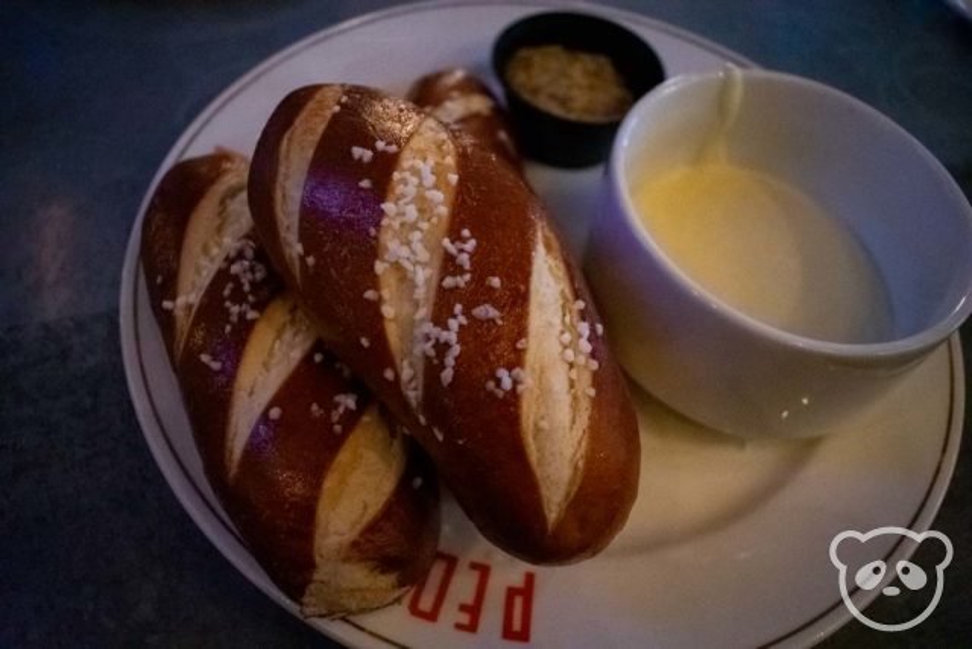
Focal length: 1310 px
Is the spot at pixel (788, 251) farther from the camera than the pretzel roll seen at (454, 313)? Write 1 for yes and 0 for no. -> 1
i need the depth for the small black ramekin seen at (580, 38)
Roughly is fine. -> 453 millimeters
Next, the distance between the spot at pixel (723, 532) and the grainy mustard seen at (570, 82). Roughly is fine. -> 169 millimeters
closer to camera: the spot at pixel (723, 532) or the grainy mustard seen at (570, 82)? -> the spot at pixel (723, 532)
